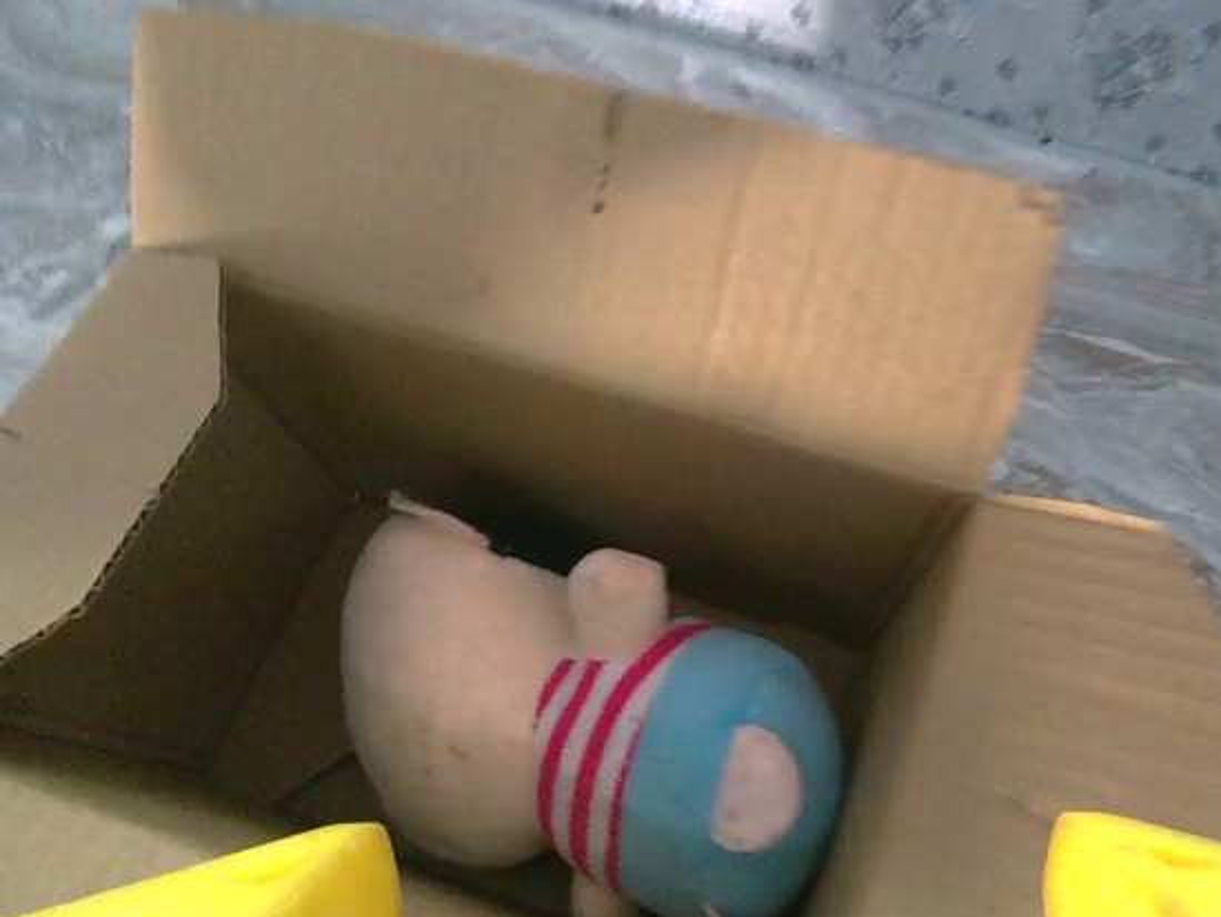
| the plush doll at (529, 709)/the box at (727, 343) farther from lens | the plush doll |
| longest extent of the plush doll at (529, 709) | 15.8 cm |
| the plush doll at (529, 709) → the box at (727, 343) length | 11.5 cm |
